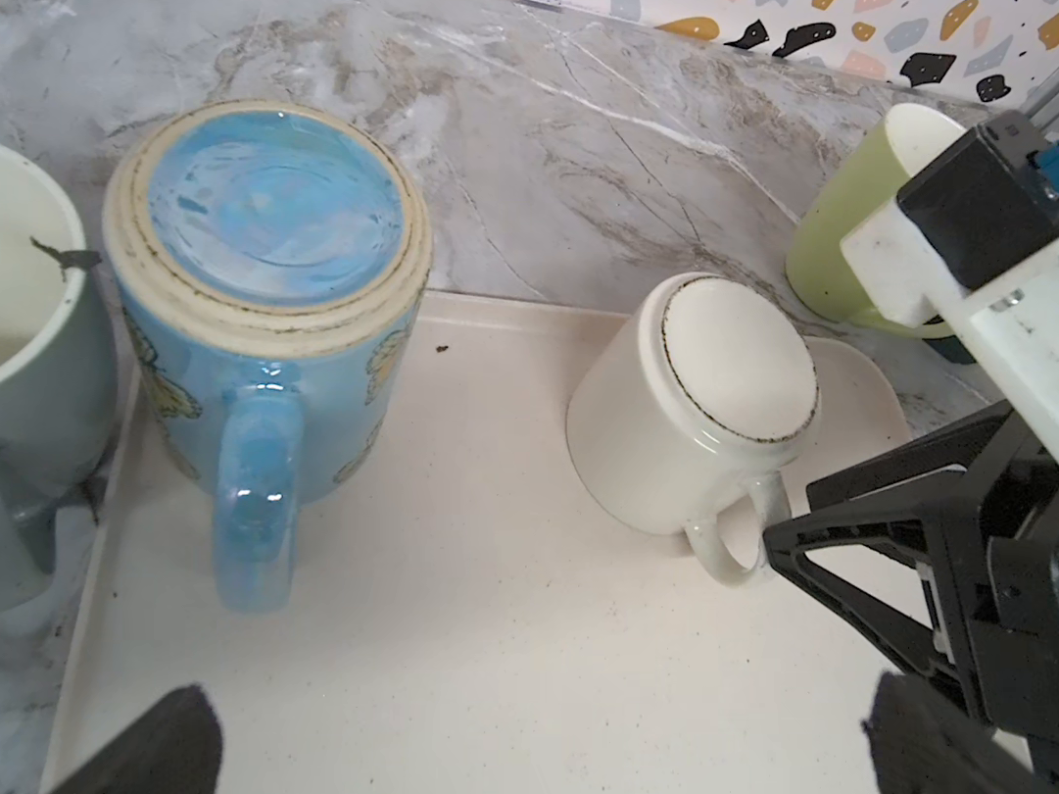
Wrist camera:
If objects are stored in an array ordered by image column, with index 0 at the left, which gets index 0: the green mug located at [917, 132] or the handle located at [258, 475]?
The handle
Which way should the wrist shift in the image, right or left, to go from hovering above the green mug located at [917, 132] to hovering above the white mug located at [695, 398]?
Left
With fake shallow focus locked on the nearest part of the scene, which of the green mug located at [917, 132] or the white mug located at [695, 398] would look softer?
The green mug
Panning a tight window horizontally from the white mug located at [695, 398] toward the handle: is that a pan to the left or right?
Left
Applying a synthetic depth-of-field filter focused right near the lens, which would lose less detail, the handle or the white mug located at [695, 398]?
The handle
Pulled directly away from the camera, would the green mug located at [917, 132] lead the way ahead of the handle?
Yes
